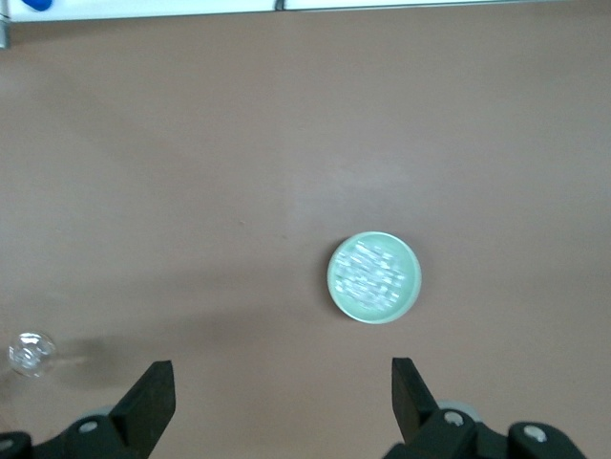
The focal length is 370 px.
The green bowl @ (406, 262) measures 14.2 cm across.
The range from the camera to the green bowl @ (406, 262) is 56.8 cm.
